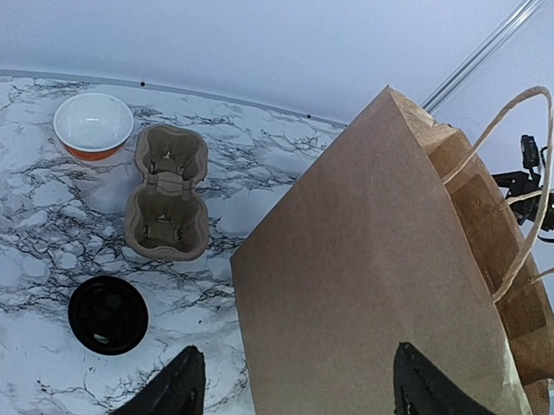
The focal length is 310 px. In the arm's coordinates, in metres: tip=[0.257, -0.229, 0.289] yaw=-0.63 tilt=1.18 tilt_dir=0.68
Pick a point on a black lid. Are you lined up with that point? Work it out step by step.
Black lid: at (108, 314)
Spot straight below the gripper: (166, 387)
Error right in the picture ≈ -0.078 m
Error up in the picture ≈ 0.067 m
Picture right, in the arm's axes = (cos(yaw), sin(yaw)) = (cos(-0.63), sin(-0.63)) = (0.808, -0.589)
Picture up, in the arm's axes = (-sin(yaw), cos(yaw)) = (0.589, 0.808)
Move = error right · picture right + error up · picture up = -0.078 · (0.808, -0.589) + 0.067 · (0.589, 0.808) = (-0.024, 0.100) m
Goal = tip + move = (0.257, -0.229) + (-0.024, 0.100) = (0.233, -0.129) m
Length of the move = √((-0.024)² + 0.100²) = 0.103 m
Lined up (within 0.02 m)? 0.103 ≥ 0.02, so no
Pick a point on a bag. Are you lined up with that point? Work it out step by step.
Bag: at (360, 266)
Spot straight below the gripper: (166, 387)
Error right in the picture ≈ 0.081 m
Error up in the picture ≈ 0.077 m
Picture right, in the arm's axes = (cos(yaw), sin(yaw)) = (cos(-0.63), sin(-0.63)) = (0.808, -0.589)
Picture up, in the arm's axes = (-sin(yaw), cos(yaw)) = (0.589, 0.808)
Move = error right · picture right + error up · picture up = 0.081 · (0.808, -0.589) + 0.077 · (0.589, 0.808) = (0.111, 0.015) m
Goal = tip + move = (0.257, -0.229) + (0.111, 0.015) = (0.368, -0.214) m
Length of the move = √(0.111² + 0.015²) = 0.112 m
Lined up (within 0.02 m)? 0.112 ≥ 0.02, so no
